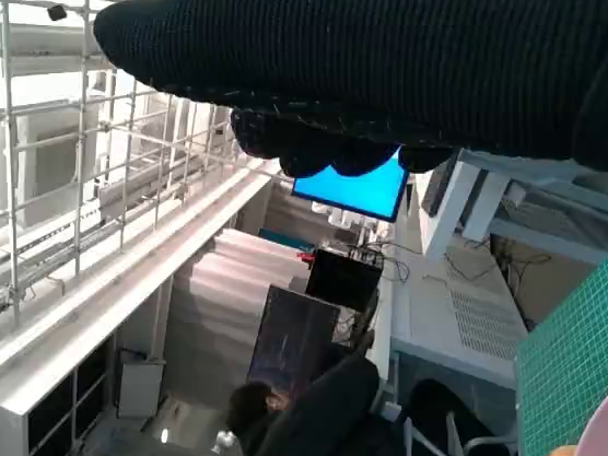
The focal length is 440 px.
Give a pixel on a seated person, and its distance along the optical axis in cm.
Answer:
(306, 427), 104.3 cm

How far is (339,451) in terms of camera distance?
1.041 meters

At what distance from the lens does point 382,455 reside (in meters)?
1.046

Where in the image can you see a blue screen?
[350, 189]

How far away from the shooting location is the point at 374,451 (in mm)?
1050

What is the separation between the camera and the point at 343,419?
1.079 m
